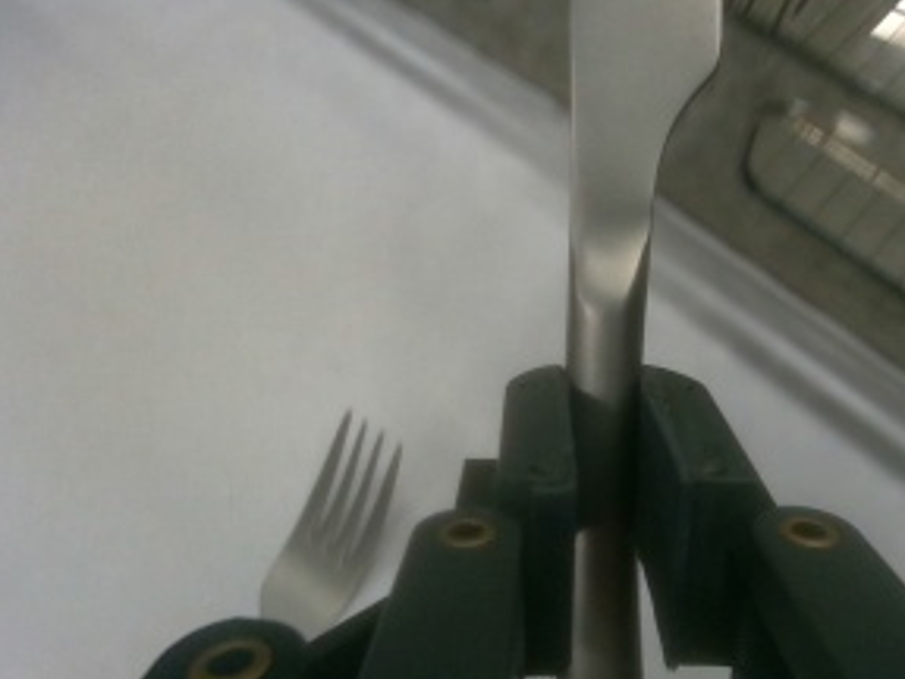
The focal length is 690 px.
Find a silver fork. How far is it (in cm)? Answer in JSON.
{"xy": [325, 557], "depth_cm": 18.4}
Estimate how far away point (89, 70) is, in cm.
25.5
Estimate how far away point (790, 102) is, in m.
0.139
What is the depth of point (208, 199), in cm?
22.9
